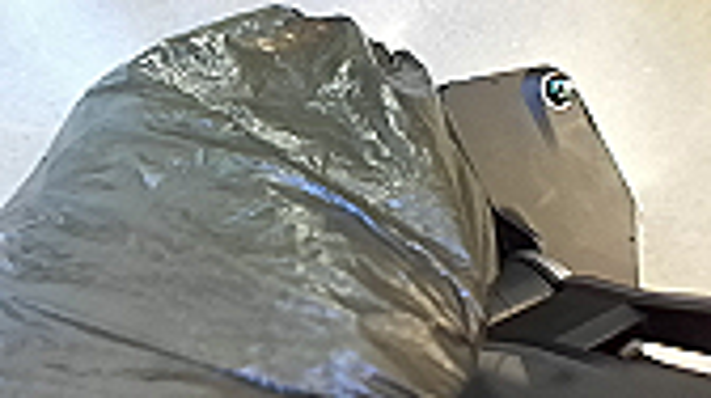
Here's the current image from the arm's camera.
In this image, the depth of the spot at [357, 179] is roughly 149mm.
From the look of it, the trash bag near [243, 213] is 144mm from the camera.
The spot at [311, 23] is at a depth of 191mm.
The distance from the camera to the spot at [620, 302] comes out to 224mm.
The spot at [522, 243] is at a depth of 436mm.
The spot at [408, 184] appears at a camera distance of 148mm.
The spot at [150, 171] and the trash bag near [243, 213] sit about 48mm from each other.
